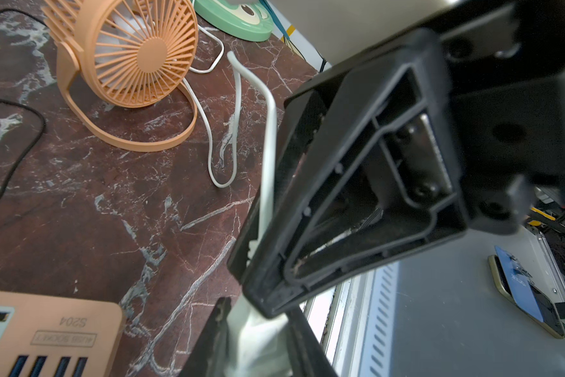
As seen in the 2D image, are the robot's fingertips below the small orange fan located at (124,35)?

Yes.

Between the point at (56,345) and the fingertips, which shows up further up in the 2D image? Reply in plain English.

The fingertips are further up in the 2D image.

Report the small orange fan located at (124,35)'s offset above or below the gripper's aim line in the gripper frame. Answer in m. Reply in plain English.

The up/down move of the end effector in its own frame that lines it up with the small orange fan located at (124,35) is 0.111 m up.

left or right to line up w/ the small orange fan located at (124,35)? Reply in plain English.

Measured against the claw, the small orange fan located at (124,35) lies left.

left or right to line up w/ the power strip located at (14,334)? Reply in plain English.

Measured against the claw, the power strip located at (14,334) lies left.

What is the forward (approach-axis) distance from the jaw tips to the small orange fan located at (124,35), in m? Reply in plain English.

The gripper's remaining advance to be level with the small orange fan located at (124,35) is 0.170 m.

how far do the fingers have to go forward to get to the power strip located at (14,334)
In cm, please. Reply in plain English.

The fingertips would come level with the power strip located at (14,334) after a forward move of 1.7 cm.

